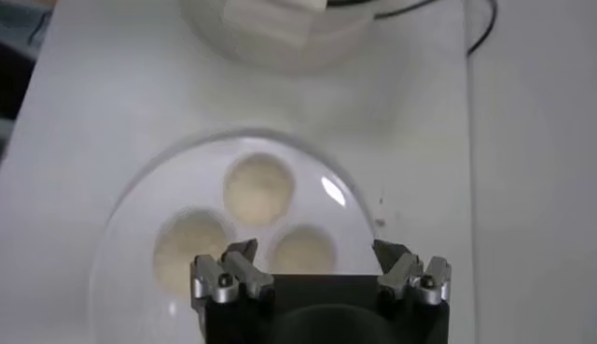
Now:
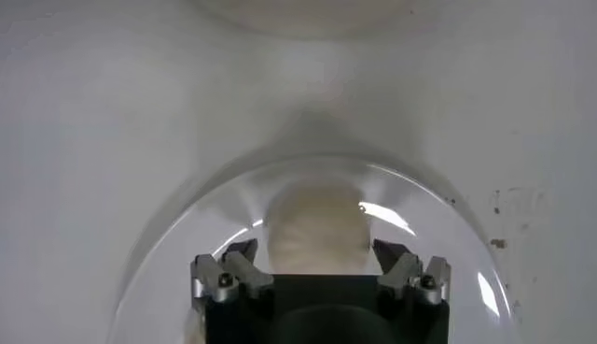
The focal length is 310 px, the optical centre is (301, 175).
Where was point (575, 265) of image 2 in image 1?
[429, 246]
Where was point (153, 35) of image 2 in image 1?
[172, 51]
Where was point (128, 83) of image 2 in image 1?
[149, 75]
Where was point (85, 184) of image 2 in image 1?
[106, 132]
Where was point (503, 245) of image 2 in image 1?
[382, 224]
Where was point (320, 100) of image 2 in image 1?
[273, 109]
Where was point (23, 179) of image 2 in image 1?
[65, 121]
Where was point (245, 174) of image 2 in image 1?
[216, 141]
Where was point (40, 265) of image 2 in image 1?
[62, 179]
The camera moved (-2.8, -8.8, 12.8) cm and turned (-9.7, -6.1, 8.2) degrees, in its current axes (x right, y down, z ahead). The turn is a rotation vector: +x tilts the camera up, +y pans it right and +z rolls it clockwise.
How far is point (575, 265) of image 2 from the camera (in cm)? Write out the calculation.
Match in image 1: (429, 246)
Lens distortion: small
With the camera's turn undone = (429, 246) rotated by (9.7, 6.1, -8.2) degrees = (472, 173)
Shift in x = 472 - 575 = -103 px
Pixels from centre = 472 - 301 = 171 px
Depth = (focal length * move right - pixels from centre * move ahead) / shift = (310 * (-2.8) - 171 * 12.8) / (-103) = (-868 - 2188.8) / (-103) = -3056.8 / (-103) = 29.7 cm
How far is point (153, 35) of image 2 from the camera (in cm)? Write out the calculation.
Match in image 1: (172, 51)
Lens distortion: small
With the camera's turn undone = (172, 51) rotated by (9.7, 6.1, -8.2) degrees = (180, 11)
Shift in x = 180 - 153 = 27 px
Pixels from centre = 180 - 301 = -121 px
Depth = (focal length * move right - pixels from centre * move ahead) / shift = (310 * (-2.8) - (-121) * 12.8) / 27 = (-868 - (-1548.8)) / 27 = 680.8 / 27 = 25.2 cm
